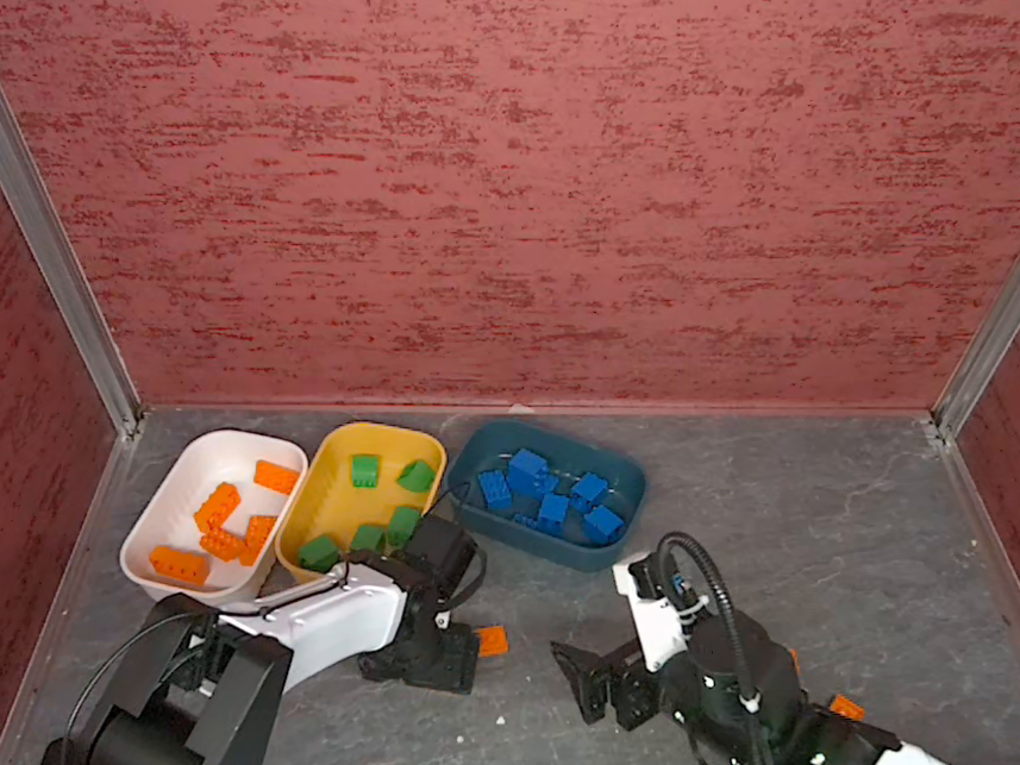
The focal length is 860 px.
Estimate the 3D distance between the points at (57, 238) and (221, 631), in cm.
72.7
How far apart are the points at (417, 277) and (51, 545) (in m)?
0.574
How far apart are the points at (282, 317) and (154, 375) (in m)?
0.230
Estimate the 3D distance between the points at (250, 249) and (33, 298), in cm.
26.9
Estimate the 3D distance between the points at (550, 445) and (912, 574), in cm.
48.1
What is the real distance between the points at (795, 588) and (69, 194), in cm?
98.7
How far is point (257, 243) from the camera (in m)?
1.056
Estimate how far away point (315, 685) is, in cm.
97.2
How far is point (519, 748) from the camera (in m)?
0.927
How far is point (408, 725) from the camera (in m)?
0.943
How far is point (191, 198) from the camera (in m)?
1.012
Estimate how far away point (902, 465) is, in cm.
118.0
